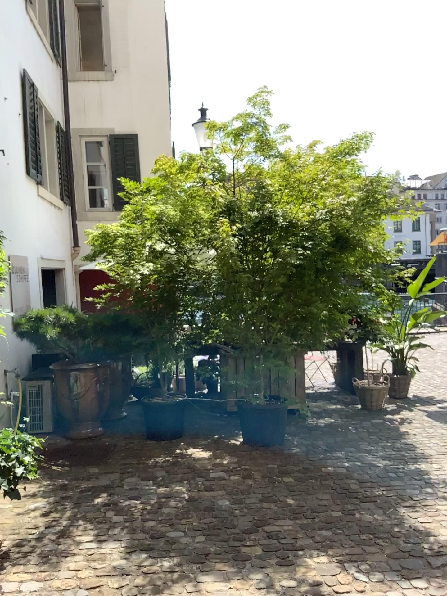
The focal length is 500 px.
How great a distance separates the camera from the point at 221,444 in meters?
4.78

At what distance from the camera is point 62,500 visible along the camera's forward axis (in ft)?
11.5

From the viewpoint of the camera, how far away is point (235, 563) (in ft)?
8.59

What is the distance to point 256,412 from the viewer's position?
478cm

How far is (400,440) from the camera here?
475 cm

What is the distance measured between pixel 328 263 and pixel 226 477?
84.0 inches

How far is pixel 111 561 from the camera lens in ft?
8.80

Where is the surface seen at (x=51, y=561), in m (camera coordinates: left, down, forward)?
(0.94, 1.44, 2.70)

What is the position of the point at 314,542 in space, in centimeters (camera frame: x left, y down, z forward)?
(-51, 140, 283)

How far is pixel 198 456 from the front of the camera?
4414mm

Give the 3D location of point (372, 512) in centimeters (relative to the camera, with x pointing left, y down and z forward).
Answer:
(-96, 140, 322)

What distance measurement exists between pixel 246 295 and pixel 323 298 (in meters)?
0.74

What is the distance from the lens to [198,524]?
3.08 m

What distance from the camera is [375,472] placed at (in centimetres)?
392

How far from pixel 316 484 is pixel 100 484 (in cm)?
165
